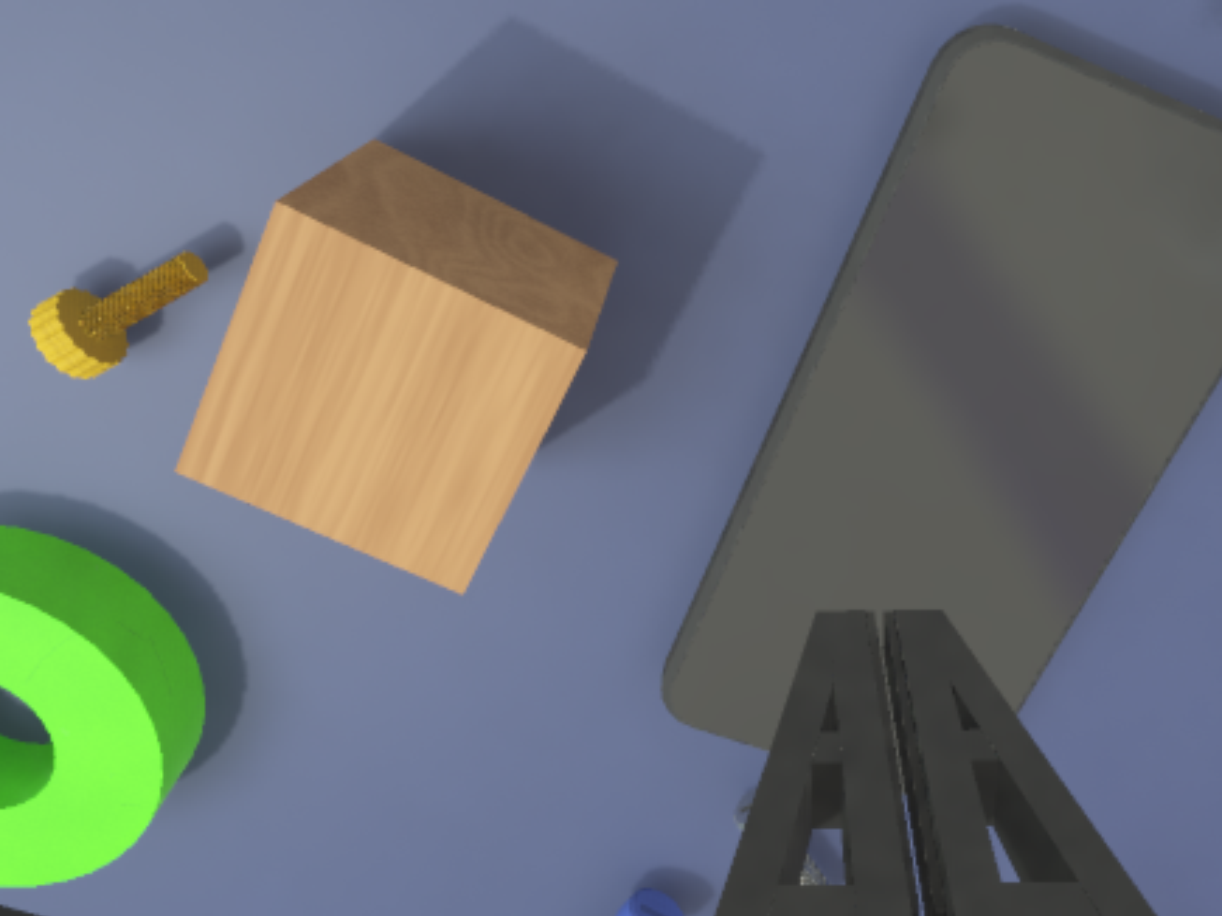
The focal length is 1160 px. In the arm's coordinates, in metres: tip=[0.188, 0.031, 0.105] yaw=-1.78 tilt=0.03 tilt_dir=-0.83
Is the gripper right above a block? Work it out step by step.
Block: pixel (394, 361)
Spot straight below the gripper: (812, 285)
Offset right in the image ≈ -0.059 m
Offset up in the image ≈ 0.005 m (as if seen from straight overhead; perspective puts the point's pixel below the landing spot)
Image right, in the arm's axes = (cos(yaw), sin(yaw)) = (cos(-1.78), sin(-1.78)) = (-0.208, -0.978)
Image up, in the arm's axes = (-sin(yaw), cos(yaw)) = (0.978, -0.208)
Move = offset right × image right + offset up × image up = -0.059 × (-0.208, -0.978) + 0.005 × (0.978, -0.208) = (0.017, 0.057) m
New position = tip + move = (0.188, 0.031) + (0.017, 0.057) = (0.205, 0.088) m
Length of the move = √(0.017² + 0.057²) = 0.059 m
Lined up (within 0.02 m)? 0.059 ≥ 0.02, so no
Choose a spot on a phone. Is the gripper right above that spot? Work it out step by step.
Phone: pixel (993, 372)
Spot straight below the gripper: (812, 285)
Offset right in the image ≈ 0.030 m
Offset up in the image ≈ -0.013 m
Image right, in the arm's axes = (cos(yaw), sin(yaw)) = (cos(-1.78), sin(-1.78)) = (-0.208, -0.978)
Image up, in the arm's axes = (-sin(yaw), cos(yaw)) = (0.978, -0.208)
Move = offset right × image right + offset up × image up = 0.030 × (-0.208, -0.978) + (-0.013) × (0.978, -0.208) = (-0.019, -0.027) m
New position = tip + move = (0.188, 0.031) + (-0.019, -0.027) = (0.169, 0.004) m
Length of the move = √((-0.019)² + (-0.027)²) = 0.033 m
Lined up (within 0.02 m)? 0.033 ≥ 0.02, so no
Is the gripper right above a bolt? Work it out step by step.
Bolt: pixel (99, 321)
Spot straight below the gripper: (812, 285)
Offset right in the image ≈ -0.117 m
Offset up in the image ≈ 0.000 m
Image right, in the arm's axes = (cos(yaw), sin(yaw)) = (cos(-1.78), sin(-1.78)) = (-0.208, -0.978)
Image up, in the arm's axes = (-sin(yaw), cos(yaw)) = (0.978, -0.208)
Move = offset right × image right + offset up × image up = -0.117 × (-0.208, -0.978) + 0.000 × (0.978, -0.208) = (0.024, 0.114) m
New position = tip + move = (0.188, 0.031) + (0.024, 0.114) = (0.212, 0.145) m
Length of the move = √(0.024² + 0.114²) = 0.116 m
Lined up (within 0.02 m)? 0.116 ≥ 0.02, so no
